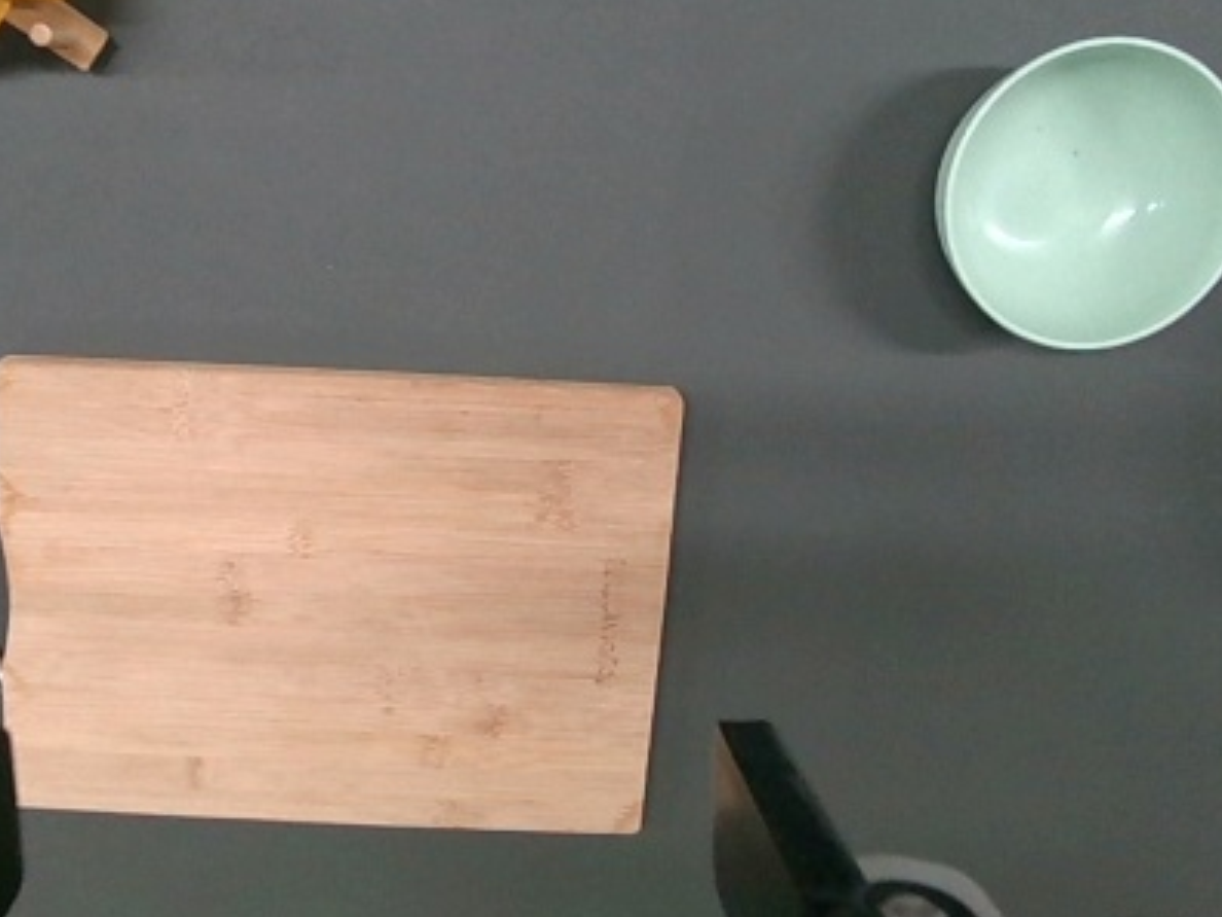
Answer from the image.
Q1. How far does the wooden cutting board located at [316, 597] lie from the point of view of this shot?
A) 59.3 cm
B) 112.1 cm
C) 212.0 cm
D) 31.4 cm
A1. A

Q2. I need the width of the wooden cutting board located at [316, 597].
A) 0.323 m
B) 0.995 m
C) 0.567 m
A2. A

